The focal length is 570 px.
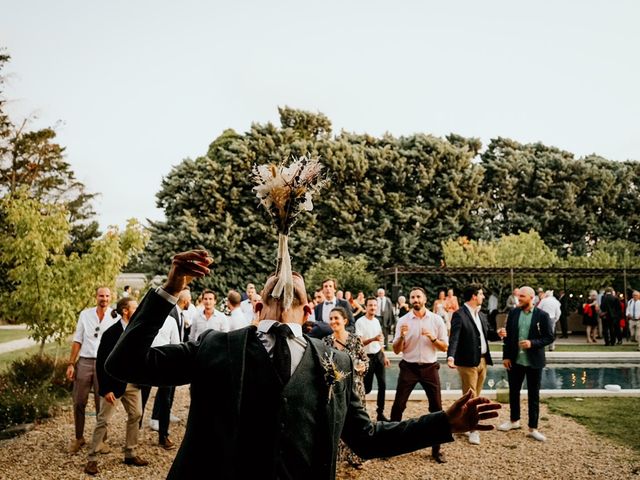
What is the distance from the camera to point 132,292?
1636 cm

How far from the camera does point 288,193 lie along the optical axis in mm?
2691

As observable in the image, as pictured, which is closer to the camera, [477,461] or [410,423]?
[410,423]

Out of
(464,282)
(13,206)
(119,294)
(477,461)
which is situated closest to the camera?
(477,461)

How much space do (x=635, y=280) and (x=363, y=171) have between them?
1574cm

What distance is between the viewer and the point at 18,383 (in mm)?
10531

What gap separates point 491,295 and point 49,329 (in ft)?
70.2

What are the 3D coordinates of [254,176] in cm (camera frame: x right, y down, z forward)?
(-33, -32, 287)

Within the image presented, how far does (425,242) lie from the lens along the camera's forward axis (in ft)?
112

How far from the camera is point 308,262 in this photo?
33.3m

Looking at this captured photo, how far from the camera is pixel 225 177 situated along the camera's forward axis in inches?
1282

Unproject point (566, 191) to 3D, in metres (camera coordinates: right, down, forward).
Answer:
(15.31, -3.01, 35.28)

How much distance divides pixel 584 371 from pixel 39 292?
13.7 m

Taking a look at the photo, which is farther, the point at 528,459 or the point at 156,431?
the point at 156,431

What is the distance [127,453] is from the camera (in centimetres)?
711

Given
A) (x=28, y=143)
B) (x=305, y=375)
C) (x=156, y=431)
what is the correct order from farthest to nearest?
(x=28, y=143)
(x=156, y=431)
(x=305, y=375)

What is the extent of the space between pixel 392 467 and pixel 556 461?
7.02ft

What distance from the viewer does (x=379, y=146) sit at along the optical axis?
3503 cm

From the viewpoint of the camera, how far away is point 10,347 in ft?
66.9

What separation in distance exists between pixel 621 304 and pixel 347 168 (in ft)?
55.8

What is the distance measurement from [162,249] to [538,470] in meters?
27.7

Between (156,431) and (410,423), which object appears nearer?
(410,423)

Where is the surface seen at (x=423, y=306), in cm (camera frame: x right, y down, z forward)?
(148, 95, 812)
